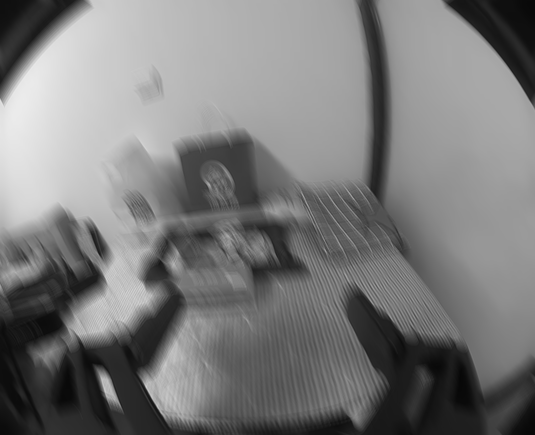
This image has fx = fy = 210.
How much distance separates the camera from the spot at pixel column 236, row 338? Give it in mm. 322 millimetres.
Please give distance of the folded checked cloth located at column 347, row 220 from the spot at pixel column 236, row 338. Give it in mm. 446 millimetres.
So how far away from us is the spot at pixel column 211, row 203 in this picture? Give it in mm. 645 millimetres.
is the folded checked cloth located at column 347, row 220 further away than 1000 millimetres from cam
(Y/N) N.
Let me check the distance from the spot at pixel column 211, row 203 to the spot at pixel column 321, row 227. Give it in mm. 350 millimetres.
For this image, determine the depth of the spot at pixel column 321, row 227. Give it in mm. 527 millimetres.
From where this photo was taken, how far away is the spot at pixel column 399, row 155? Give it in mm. 553 millimetres.
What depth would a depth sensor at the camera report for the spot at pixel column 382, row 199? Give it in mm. 720 millimetres.
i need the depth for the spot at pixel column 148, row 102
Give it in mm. 519 millimetres.
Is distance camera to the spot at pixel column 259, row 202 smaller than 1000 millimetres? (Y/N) Y.
